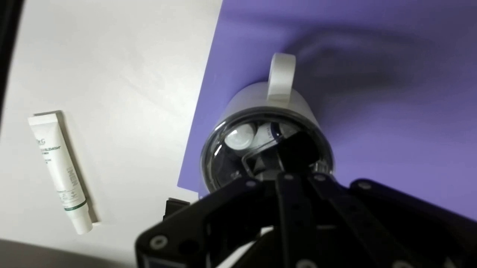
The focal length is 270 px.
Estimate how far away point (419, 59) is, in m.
0.233
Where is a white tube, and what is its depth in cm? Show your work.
Pixel: (43, 123)
Opposite edges: (41, 115), (88, 231)
Apparent size = √((88 - 41)² + (231 - 115)²) = 125 px
Physical size ≈ 14.2 cm
Distance from the camera = focal length · physical size / apparent size = 270 · 14.2 / 125 = 30.7 cm
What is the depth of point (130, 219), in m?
0.329
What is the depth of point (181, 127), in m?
0.279
